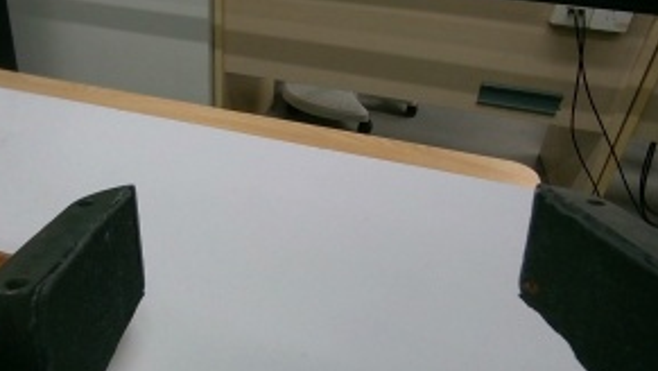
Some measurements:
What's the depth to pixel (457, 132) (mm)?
Roughly 2035 millimetres.
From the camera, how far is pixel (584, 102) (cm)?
Roughly 129.8 centimetres.
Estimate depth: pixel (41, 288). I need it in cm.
Roughly 6.3 centimetres.
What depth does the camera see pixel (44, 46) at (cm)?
Roughly 158.1 centimetres.
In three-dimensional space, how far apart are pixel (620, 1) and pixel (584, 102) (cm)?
Roughly 38.5 centimetres.
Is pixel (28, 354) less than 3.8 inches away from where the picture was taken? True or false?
True.
